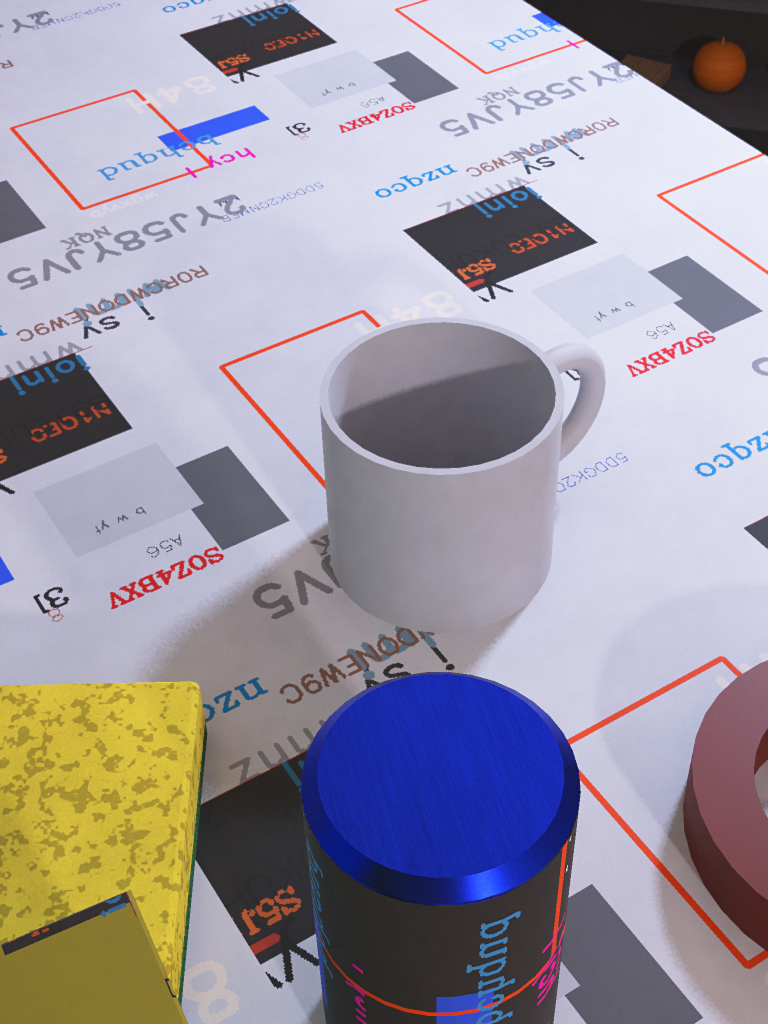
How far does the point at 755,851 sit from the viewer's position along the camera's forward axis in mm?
445

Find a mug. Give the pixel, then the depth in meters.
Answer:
(442, 418), 0.577 meters

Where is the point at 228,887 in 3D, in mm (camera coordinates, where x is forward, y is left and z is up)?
(468, 49, -118)

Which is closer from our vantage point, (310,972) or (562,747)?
(562,747)

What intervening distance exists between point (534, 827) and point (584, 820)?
0.15 m

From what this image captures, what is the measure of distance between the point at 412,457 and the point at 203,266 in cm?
18.1

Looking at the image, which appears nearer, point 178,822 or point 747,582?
point 178,822

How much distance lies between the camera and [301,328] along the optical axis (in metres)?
0.67

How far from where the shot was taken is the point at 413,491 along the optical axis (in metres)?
0.49

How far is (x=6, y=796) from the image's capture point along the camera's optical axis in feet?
1.51

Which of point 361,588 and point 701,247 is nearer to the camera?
point 361,588

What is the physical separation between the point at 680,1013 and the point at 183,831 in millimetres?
156

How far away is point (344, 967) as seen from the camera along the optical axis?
0.37m

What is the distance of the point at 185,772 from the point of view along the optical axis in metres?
0.47

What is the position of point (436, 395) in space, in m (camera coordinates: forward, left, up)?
(0.569, -0.020, 0.044)

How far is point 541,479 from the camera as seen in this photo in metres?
0.51

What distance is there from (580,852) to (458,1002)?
0.12 meters

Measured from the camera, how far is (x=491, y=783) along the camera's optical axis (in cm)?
34.7
